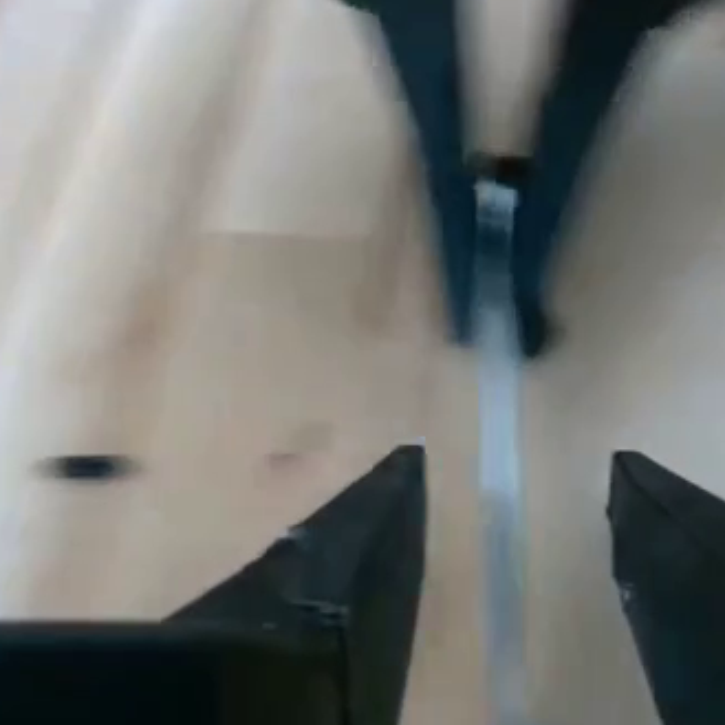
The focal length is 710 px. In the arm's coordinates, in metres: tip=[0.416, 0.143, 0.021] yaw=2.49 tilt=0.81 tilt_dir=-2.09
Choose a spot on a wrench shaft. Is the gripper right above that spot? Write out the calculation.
Wrench shaft: at (496, 437)
Where the gripper would land: (523, 519)
Gap right in the picture ≈ -0.005 m
Gap up in the picture ≈ 0.015 m
Picture right, in the arm's axes = (cos(yaw), sin(yaw)) = (cos(2.49), sin(2.49)) = (-0.795, 0.606)
Picture up, in the arm's axes = (-sin(yaw), cos(yaw)) = (-0.606, -0.795)
Move = gap right × picture right + gap up × picture up = -0.005 × (-0.795, 0.606) + 0.015 × (-0.606, -0.795) = (-0.005, -0.015) m
Goal = tip + move = (0.416, 0.143) + (-0.005, -0.015) = (0.411, 0.128) m
Length of the move = √((-0.005)² + (-0.015)²) = 0.016 m
Lined up (within 0.02 m)? 0.016 < 0.02, so yes
